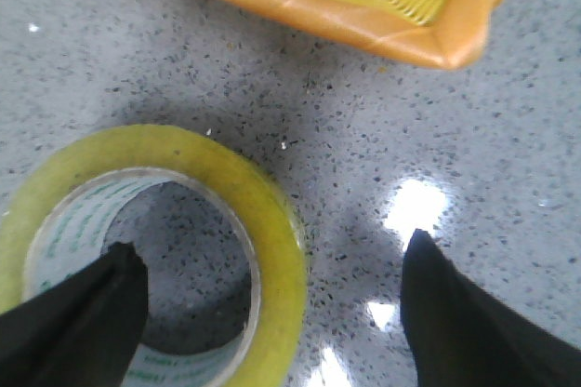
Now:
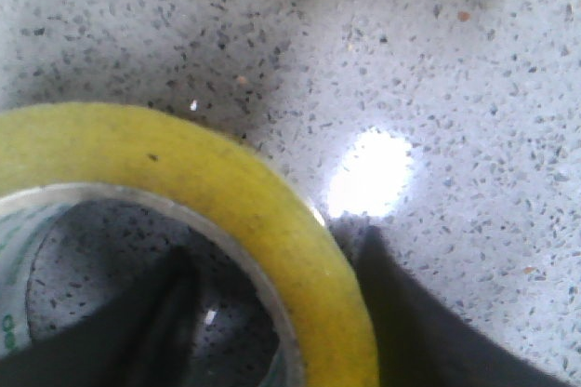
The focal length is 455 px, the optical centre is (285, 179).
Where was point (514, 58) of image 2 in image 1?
[417, 95]
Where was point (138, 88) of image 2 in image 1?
[174, 122]
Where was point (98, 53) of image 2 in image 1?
[150, 101]
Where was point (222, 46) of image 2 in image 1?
[227, 94]
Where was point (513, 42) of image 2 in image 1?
[415, 85]
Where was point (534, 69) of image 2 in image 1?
[431, 102]
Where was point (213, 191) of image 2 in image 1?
[208, 170]
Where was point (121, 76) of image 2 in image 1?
[164, 115]
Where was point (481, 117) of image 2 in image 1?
[397, 135]
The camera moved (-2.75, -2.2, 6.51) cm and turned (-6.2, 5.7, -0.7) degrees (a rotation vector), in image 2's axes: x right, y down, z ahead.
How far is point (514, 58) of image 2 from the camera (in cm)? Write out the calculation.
Match in image 1: (417, 95)
Lens distortion: small
Without the rotation = (417, 95) rotated by (6.2, -5.7, 0.7) degrees = (373, 47)
Parallax in x = 373 - 514 = -141 px
Pixels from centre = 373 - 285 = 88 px
Depth = (focal length * move right - pixels from centre * move ahead) / parallax = (455 * (-2.75) - 88 * 6.51) / (-141) = (-1251.25 - 572.88) / (-141) = -1824.13 / (-141) = 12.9 cm
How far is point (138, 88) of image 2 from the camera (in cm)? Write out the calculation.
Match in image 1: (174, 122)
Lens distortion: small
Without the rotation = (174, 122) rotated by (6.2, -5.7, 0.7) degrees = (123, 67)
Parallax in y = 67 - 88 = -21 px
Pixels from centre = 67 - 179 = -112 px
Depth = (focal length * move down - pixels from centre * move ahead) / parallax = (455 * (-2.2) - (-112) * 6.51) / (-21) = (-1001 - (-729.12)) / (-21) = -271.88 / (-21) = 12.9 cm
